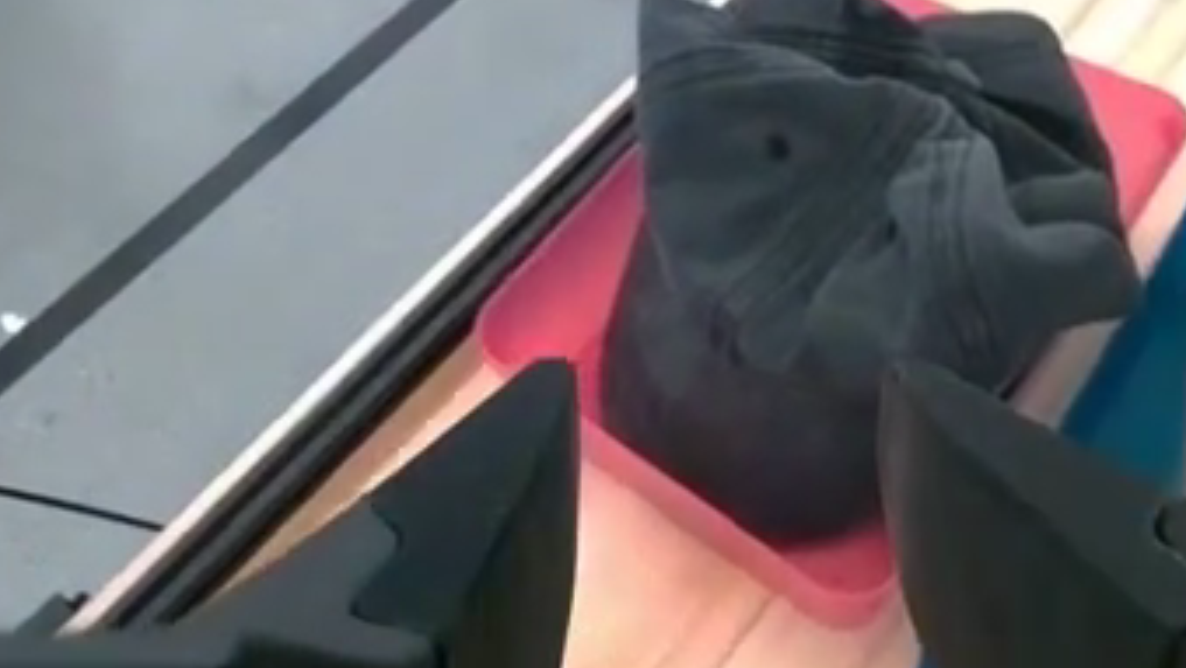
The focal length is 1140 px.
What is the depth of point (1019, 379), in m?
0.398
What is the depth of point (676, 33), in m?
0.404
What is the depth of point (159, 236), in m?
1.772
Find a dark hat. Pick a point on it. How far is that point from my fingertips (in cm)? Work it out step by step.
Where the fingertips would meet: pixel (737, 419), depth ~ 11.0 cm
Dark hat: pixel (883, 211), depth ~ 39.3 cm
Forward = object depth - fingertip depth = 39.3 - 11.0 = 28.3 cm
Right of the fingertips ~ 7.7 cm
Down from the fingertips ~ -2.3 cm
Total distance = sqrt(forward**2 + right**2 + down**2) = sqrt(28.3**2 + 7.7**2 + (-2.3)**2) = 29.4 cm
